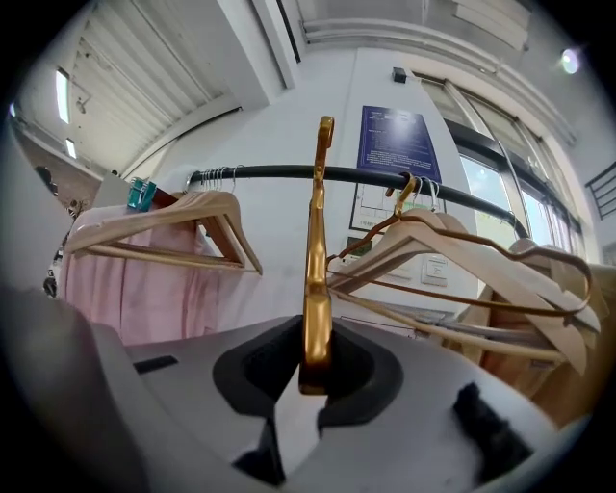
Judge whether pixel x=240, y=272 lies more than 35 centimeters away from the camera. Return a boolean.
True

Point to a rail.
x=260, y=175

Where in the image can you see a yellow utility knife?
No yellow utility knife in view.

